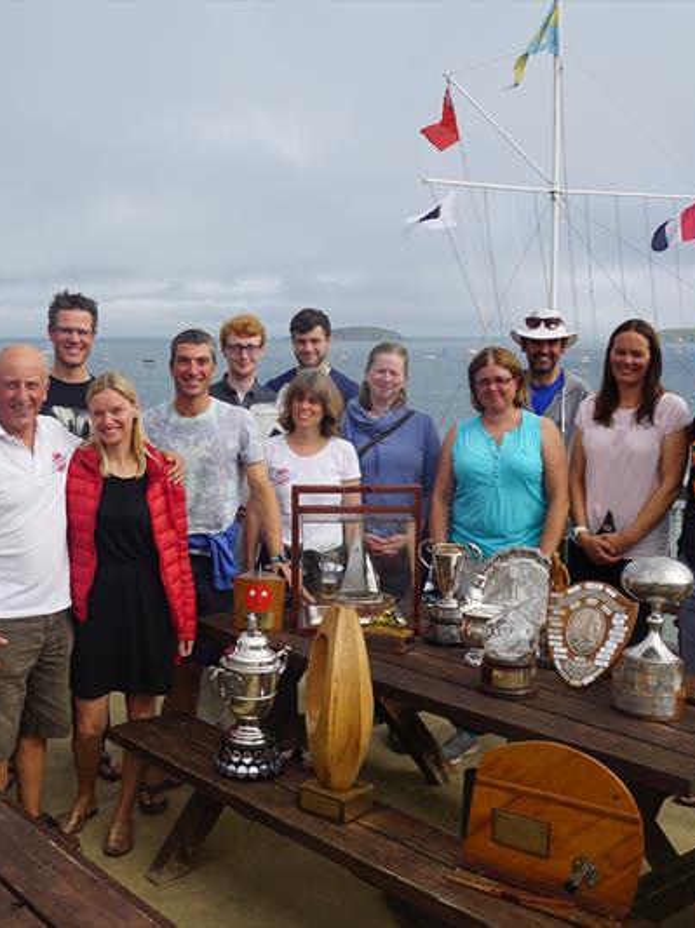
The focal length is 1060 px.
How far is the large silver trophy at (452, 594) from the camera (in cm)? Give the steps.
Edge pixels: (453, 543), (450, 647)
True size ≈ 37.5 cm
Size in the image = √((453 - 450)² + (647 - 543)²) = 104 px
Distance = focal length · true size / size in the image = 1060 · 37.5 / 104 = 382.2 cm
